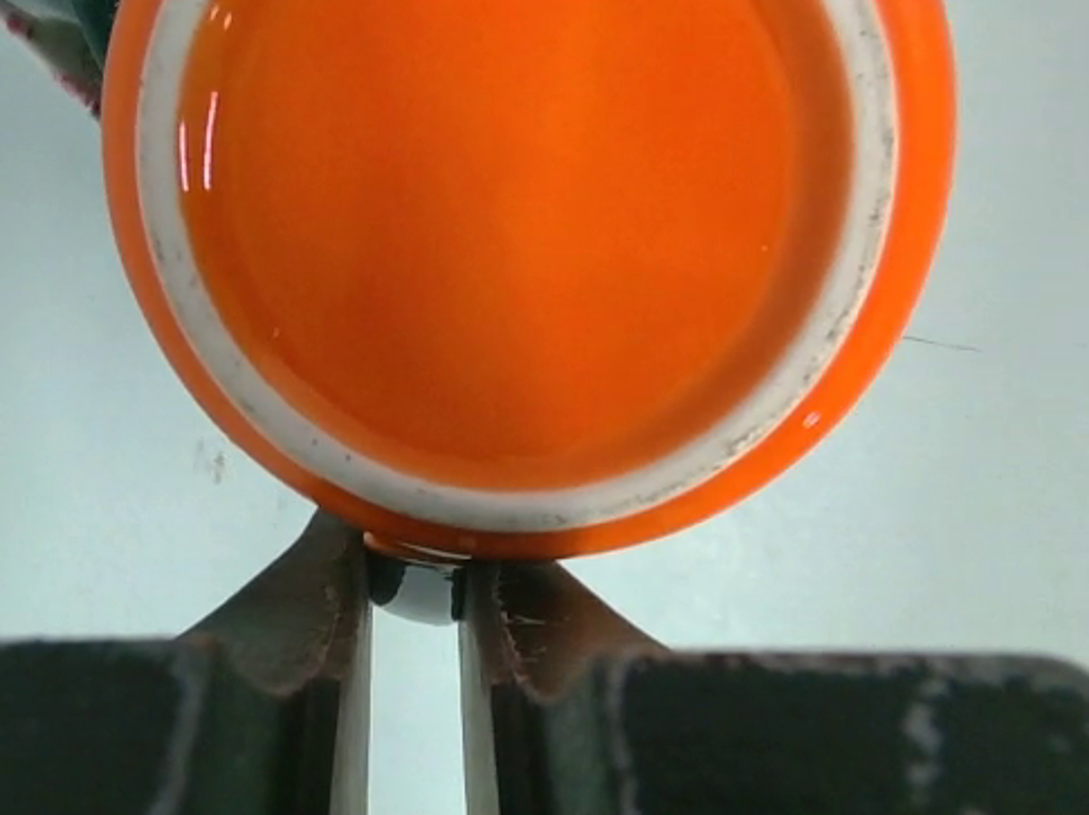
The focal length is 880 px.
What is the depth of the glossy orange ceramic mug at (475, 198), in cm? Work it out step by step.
True size ≈ 8.2 cm
Edge pixels: (111, 198), (944, 198)
Size in pixels = 944 - 111 = 833 px
Depth = focal length * true size / size in pixels = 880 * 8.2 / 833 = 8.7 cm
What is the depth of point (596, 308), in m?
0.090
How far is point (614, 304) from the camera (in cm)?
9.0
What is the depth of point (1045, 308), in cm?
26.4
